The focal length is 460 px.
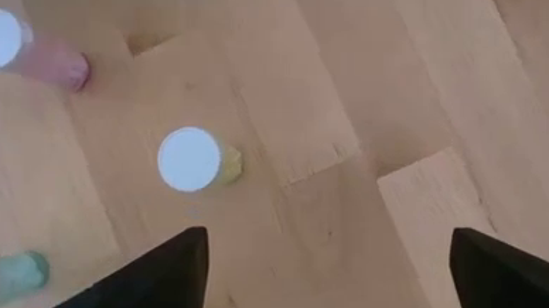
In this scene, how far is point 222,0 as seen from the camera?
253mm

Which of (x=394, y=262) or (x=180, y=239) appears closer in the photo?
(x=180, y=239)

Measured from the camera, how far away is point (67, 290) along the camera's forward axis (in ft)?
0.830

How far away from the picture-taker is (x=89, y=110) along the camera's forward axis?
0.847 feet

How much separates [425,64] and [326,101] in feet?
0.180

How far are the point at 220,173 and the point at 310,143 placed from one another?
70 mm

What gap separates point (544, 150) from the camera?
228mm

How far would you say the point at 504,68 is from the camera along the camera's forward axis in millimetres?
233

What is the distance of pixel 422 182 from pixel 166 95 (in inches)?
5.70

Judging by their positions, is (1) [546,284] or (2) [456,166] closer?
(1) [546,284]

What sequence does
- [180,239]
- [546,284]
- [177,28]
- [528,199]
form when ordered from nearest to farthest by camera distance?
[546,284], [180,239], [528,199], [177,28]

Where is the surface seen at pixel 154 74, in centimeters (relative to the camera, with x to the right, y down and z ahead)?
(-6.5, -4.4, 25.5)

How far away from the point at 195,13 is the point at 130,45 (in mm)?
40

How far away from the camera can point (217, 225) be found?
0.246m

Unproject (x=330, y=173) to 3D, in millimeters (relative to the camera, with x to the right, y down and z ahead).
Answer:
(30, 10, 240)

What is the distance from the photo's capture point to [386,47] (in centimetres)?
24.1

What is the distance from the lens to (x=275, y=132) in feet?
0.804

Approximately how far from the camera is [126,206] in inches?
9.92

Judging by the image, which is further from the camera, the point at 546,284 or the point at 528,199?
the point at 528,199

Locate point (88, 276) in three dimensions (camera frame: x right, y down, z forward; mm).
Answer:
(-102, 67, 252)

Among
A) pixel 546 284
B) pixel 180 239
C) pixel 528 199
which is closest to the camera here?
pixel 546 284

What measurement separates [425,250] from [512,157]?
0.066 metres

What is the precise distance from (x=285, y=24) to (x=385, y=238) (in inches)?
4.92
